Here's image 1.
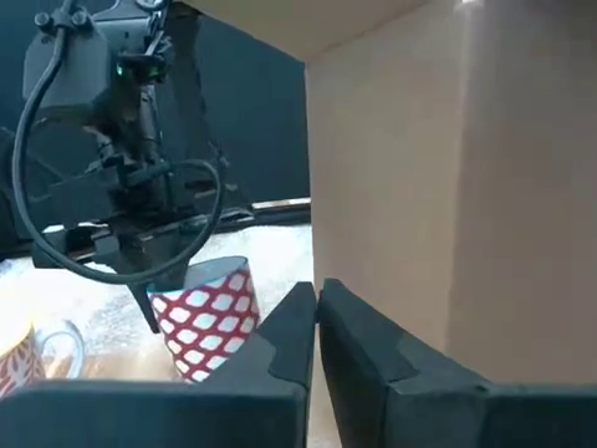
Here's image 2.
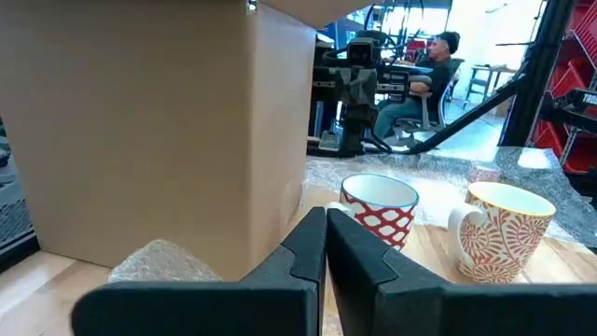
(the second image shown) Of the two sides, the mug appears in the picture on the right.
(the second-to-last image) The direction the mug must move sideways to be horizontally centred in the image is right.
